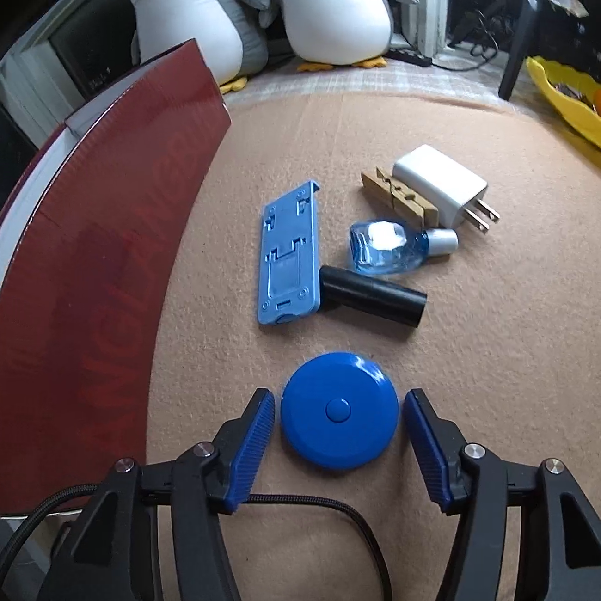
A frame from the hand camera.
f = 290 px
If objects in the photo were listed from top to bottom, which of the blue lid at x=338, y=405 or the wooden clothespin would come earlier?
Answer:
The wooden clothespin.
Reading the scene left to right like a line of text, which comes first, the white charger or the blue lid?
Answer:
The blue lid.
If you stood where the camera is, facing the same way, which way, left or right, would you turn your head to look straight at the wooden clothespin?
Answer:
Right.
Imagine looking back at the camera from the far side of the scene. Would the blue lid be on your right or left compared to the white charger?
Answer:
Right.
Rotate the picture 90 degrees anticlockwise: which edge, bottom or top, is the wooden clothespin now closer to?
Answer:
Top.
